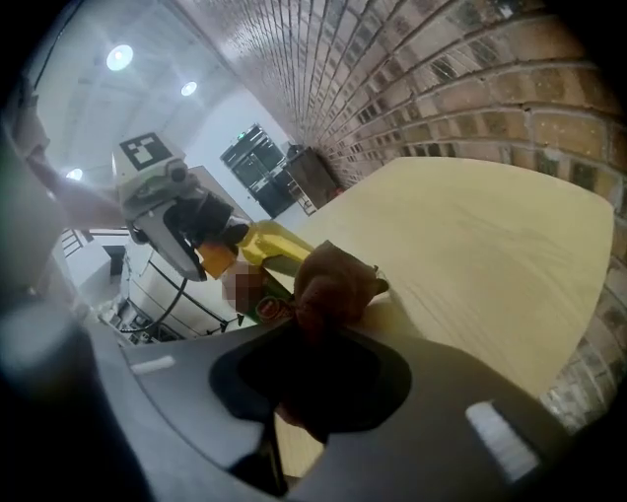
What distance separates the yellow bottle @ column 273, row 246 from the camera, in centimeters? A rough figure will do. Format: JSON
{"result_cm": 16}
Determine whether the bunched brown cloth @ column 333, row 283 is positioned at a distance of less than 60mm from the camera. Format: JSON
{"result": false}
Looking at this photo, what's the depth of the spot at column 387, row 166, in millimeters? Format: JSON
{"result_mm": 459}
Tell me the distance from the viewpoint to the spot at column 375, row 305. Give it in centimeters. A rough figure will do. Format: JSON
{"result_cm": 16}
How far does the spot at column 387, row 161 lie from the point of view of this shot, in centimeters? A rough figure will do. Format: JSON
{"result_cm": 56}
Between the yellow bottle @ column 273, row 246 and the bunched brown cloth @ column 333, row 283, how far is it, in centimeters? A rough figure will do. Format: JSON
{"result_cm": 8}
